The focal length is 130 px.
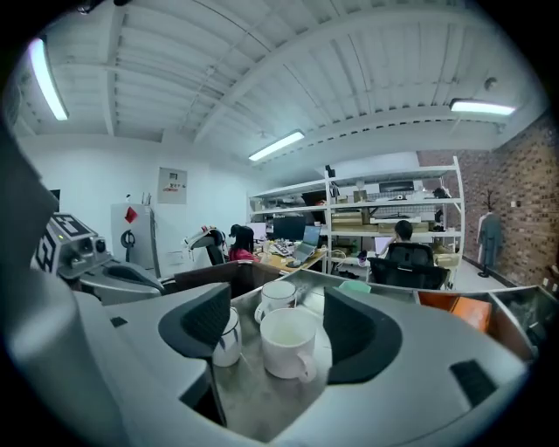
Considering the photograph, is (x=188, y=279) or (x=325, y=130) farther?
(x=325, y=130)

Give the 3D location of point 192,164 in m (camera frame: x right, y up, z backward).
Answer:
(-1.488, 1.036, -2.040)

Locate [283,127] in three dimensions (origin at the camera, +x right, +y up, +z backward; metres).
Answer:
(0.146, 1.708, -2.067)

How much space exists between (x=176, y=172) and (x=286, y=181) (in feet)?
9.90

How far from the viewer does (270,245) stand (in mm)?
2072

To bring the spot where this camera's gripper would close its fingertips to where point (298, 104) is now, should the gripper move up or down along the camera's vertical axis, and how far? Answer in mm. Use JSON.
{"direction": "up", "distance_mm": 1764}

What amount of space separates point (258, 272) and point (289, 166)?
10.229ft

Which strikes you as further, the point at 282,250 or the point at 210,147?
the point at 210,147

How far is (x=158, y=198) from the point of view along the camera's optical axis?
1636 mm

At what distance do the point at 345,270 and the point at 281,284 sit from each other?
2.76 m

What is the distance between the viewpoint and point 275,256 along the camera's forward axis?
1.75 m

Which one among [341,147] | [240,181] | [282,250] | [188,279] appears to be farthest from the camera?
[240,181]

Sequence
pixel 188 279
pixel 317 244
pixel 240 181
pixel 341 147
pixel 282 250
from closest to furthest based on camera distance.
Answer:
pixel 188 279, pixel 317 244, pixel 282 250, pixel 341 147, pixel 240 181

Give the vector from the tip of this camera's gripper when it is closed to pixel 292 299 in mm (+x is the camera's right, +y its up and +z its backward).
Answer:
(42, -109, -143)

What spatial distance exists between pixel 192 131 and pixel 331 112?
7.905 ft

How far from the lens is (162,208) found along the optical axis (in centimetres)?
168.5

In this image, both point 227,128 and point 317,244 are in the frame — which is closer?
point 317,244

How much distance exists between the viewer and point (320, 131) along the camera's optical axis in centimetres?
208.2

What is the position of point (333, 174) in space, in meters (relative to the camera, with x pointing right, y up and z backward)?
(2.276, 1.884, -4.773)

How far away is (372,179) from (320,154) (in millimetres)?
1331

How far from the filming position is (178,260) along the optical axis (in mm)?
1858

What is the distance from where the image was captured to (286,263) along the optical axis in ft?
4.94

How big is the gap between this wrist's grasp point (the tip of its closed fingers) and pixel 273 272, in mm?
401

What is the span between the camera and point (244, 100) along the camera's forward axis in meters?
1.42

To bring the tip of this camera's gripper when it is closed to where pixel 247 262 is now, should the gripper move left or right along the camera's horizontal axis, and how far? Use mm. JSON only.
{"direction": "left", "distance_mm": 126}

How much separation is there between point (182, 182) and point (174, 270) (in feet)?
4.82

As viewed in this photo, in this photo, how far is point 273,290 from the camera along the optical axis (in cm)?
27.2
